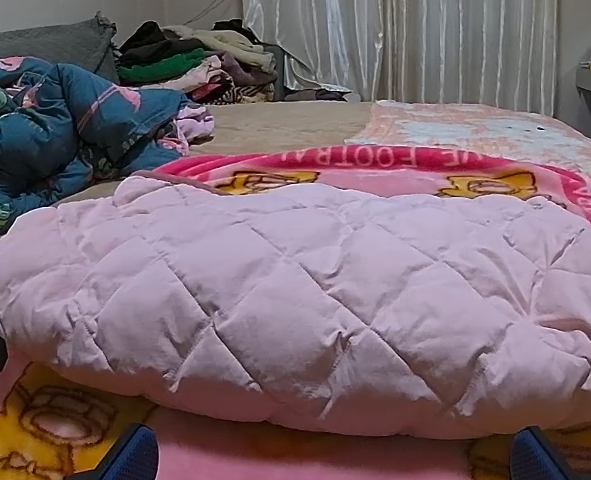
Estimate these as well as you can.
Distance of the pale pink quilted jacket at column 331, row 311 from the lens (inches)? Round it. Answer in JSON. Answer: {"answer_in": 11}
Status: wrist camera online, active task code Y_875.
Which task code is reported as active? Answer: The active task code is Y_875.
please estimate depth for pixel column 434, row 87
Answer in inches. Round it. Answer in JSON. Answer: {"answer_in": 103}
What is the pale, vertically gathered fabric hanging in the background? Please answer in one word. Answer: Curtain
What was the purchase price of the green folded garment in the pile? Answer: The photo cannot show that.
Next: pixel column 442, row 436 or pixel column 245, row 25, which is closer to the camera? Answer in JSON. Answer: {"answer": "pixel column 442, row 436"}
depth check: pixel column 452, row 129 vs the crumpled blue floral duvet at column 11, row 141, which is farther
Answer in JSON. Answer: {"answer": "pixel column 452, row 129"}
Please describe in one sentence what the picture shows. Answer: A pale pink quilted item lies on a pink and yellow patterned blanket between two dark gripper tips, with a crumpled blue floral cover, a pile of folded clothes and pale curtains behind it.
